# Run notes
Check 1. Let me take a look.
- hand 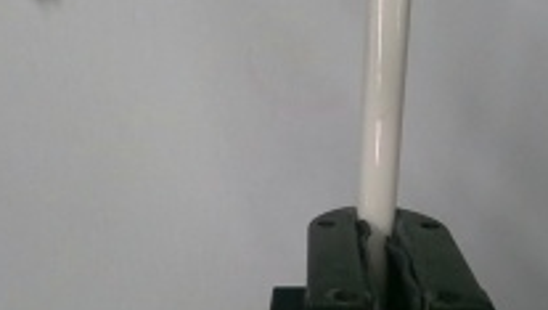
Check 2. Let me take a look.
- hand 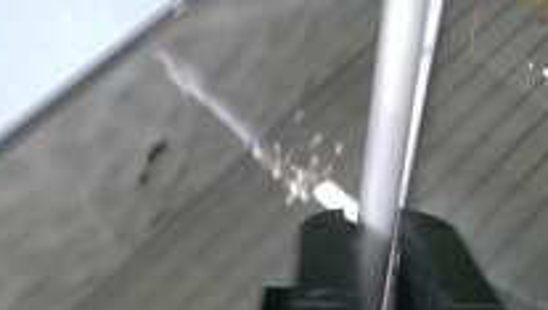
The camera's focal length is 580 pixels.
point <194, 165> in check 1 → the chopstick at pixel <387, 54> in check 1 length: 0.102 meters
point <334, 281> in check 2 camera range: 0.078 meters
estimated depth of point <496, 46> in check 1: 0.168 meters
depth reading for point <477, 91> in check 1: 0.165 meters
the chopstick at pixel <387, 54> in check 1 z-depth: 0.084 meters
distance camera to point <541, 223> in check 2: 0.181 meters
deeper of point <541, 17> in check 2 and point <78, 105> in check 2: point <541, 17> in check 2
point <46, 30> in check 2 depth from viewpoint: 0.259 meters
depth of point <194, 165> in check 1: 0.176 meters
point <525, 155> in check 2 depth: 0.194 meters
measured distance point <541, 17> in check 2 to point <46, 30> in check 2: 0.203 meters
